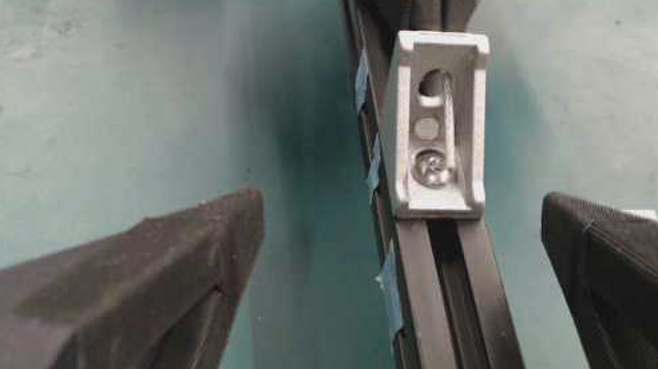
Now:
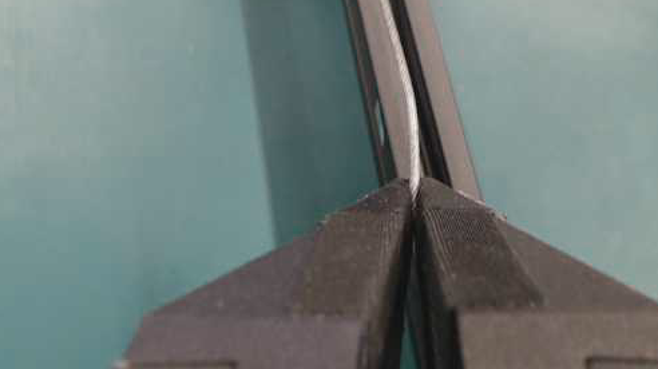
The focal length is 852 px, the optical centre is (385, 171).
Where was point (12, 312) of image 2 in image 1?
out of view
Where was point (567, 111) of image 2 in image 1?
out of view
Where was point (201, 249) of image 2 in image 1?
out of view
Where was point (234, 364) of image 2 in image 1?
on the gripper
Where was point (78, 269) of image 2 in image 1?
out of view
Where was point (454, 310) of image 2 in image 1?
on the gripper
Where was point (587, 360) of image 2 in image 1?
on the gripper
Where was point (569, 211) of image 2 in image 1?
out of view
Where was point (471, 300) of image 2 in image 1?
on the gripper
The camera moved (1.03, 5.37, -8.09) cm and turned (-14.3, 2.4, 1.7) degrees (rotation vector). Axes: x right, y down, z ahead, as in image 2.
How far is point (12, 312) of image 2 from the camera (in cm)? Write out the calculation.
In image 1: out of view, so can't triangulate
Estimated depth ≈ 20.7 cm
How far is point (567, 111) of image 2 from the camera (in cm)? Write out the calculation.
In image 1: out of view, so can't triangulate
Estimated depth ≈ 26.4 cm
